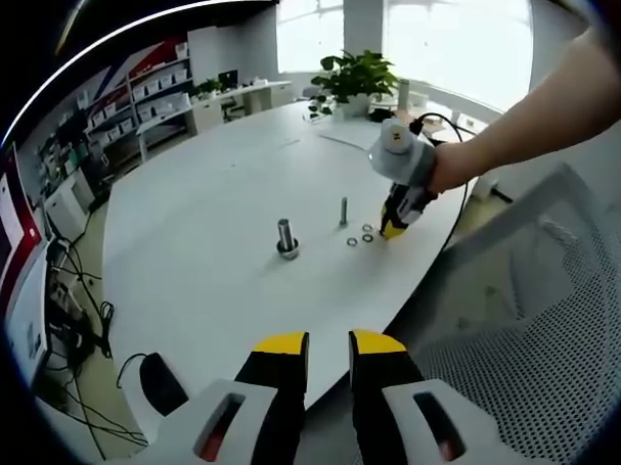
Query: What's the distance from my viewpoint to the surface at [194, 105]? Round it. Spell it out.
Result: two hundred twenty-six centimetres
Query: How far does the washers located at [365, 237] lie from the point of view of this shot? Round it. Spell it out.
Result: thirty-eight centimetres
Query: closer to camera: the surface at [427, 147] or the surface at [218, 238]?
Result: the surface at [427, 147]
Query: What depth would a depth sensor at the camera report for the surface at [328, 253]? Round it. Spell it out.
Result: thirty-six centimetres
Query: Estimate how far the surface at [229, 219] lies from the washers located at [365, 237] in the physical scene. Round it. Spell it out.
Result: twenty-eight centimetres
